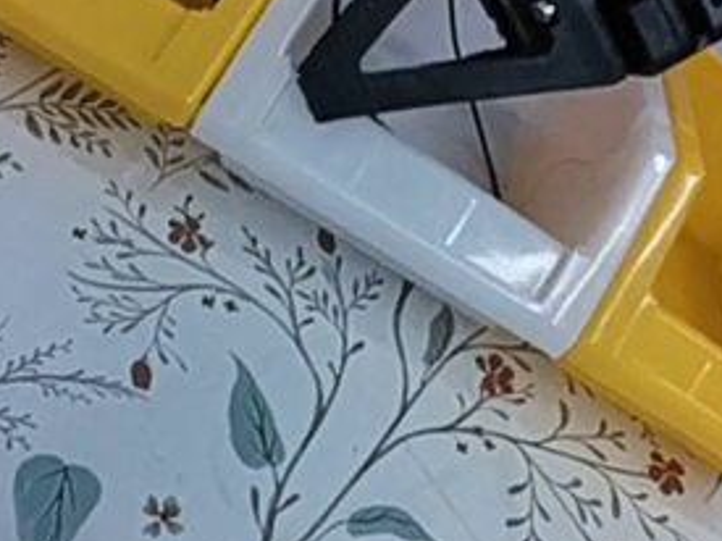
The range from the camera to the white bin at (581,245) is 25 cm.
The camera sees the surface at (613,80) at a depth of 21 cm.
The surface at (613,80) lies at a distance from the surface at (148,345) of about 14 cm.
